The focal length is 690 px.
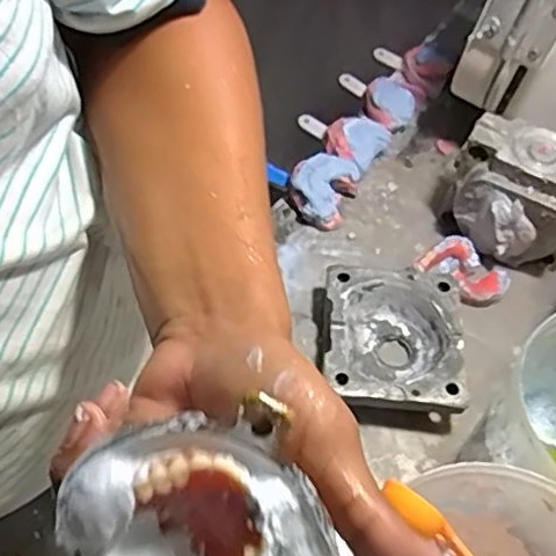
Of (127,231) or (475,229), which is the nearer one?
(127,231)

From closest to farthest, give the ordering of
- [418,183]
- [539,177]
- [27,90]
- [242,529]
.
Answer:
[242,529] < [27,90] < [539,177] < [418,183]

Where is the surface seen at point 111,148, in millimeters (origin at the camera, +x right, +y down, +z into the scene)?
(-88, -68, 369)

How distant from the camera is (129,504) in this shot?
0.215 meters

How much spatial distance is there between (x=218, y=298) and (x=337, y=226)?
0.387 m

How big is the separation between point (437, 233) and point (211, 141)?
1.277 ft

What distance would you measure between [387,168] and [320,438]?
0.532 metres

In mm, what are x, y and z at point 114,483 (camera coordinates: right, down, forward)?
(-53, 66, 218)

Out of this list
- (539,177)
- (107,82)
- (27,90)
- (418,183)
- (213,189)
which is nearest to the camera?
(27,90)

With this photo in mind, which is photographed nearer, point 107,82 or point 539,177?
point 107,82

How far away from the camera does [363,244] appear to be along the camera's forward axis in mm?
667

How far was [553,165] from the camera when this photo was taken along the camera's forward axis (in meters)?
0.603

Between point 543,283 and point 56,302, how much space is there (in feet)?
1.592

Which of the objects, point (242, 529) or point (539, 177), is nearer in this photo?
point (242, 529)

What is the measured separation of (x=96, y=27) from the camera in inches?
13.70

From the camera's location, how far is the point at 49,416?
0.372 metres

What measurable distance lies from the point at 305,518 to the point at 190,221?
0.156 meters

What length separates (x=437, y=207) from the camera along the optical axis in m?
0.707

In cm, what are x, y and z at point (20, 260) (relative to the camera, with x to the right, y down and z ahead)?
(-12.1, -0.8, 32.2)

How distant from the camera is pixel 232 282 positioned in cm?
30.2

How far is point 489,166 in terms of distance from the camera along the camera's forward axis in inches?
24.01

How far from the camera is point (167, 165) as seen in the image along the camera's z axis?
350 millimetres

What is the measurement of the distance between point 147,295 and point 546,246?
1.455 feet
